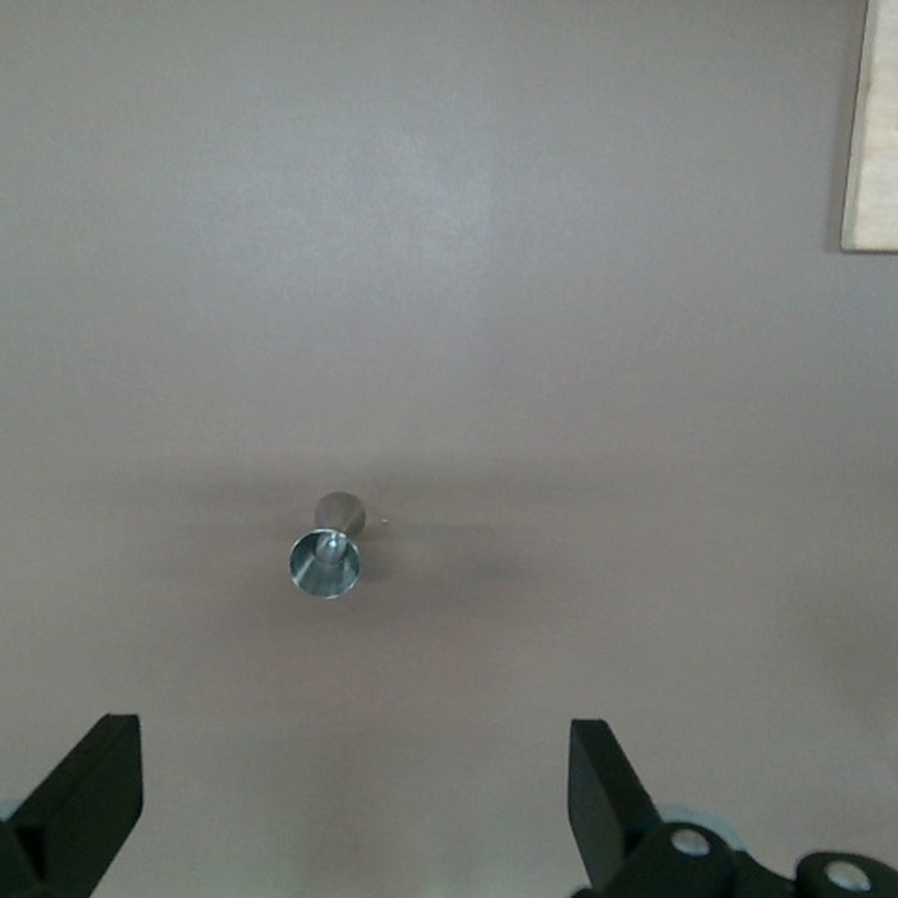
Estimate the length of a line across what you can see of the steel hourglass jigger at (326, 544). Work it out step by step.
Actual size ≈ 4.0 cm
Edges: (297, 542), (357, 547)
Apparent size = sqrt((357 - 297)^2 + (547 - 542)^2) = 60 px
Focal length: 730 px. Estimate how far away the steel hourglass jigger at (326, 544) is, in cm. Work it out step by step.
Distance from the camera = focal length * actual size / apparent size = 730 * 4.0 / 60 = 48.7 cm
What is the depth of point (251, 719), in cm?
62.5
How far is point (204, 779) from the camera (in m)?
0.635
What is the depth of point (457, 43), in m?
0.525
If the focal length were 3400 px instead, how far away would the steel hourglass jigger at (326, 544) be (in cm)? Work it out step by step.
Distance from the camera = focal length * actual size / apparent size = 3400 * 4.0 / 60 = 226.7 cm
